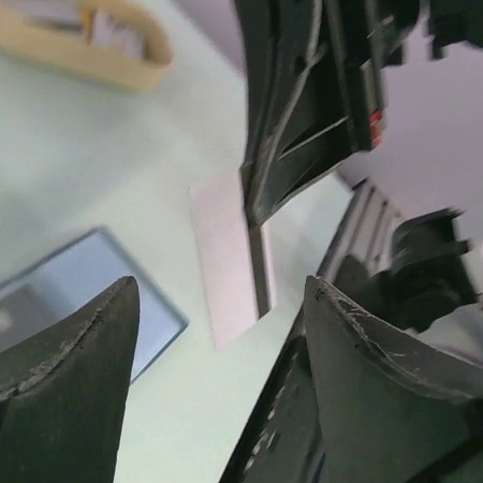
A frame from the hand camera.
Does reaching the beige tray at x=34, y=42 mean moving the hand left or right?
left
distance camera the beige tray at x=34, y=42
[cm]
39 centimetres
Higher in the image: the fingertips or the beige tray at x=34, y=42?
the beige tray at x=34, y=42
